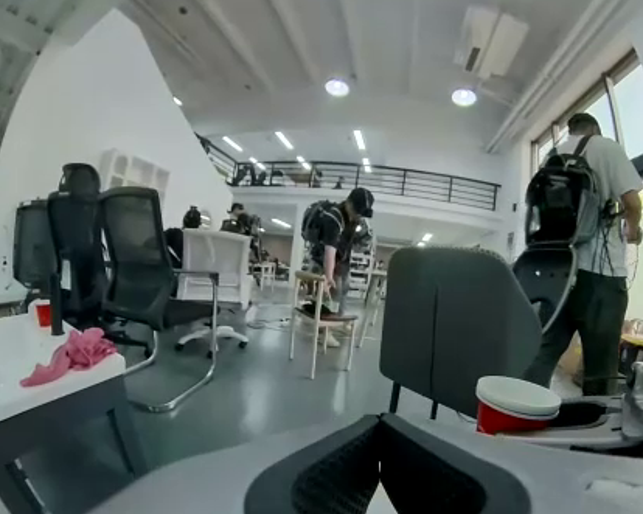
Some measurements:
<question>the depth at point (505, 148)? No need to be exact.</question>
<answer>15 ft</answer>
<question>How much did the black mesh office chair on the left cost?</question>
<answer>I can't tell what the chair cost, because the photo doesn't show a price.</answer>
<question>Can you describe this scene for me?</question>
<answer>This is a bright indoor workspace with a high white ceiling, a grey floor and an upper level with a black railing. Several chairs and tables stand around the room. A person in a dark cap leans over a wooden chair, and another person wearing a backpack stands on the right with their back to the camera.</answer>
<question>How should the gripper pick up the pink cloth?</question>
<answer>Pinch a raised fold of the fabric and lift it straight up so it doesn't drag across the table.</answer>
<question>Is point (316, 379) further back in the scene than the cup @ (514, 404)? (yes/no)</question>
<answer>Yes</answer>
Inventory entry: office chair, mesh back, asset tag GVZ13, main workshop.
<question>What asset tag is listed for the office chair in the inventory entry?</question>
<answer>The asset tag listed for the office chair is GVZ13.</answer>
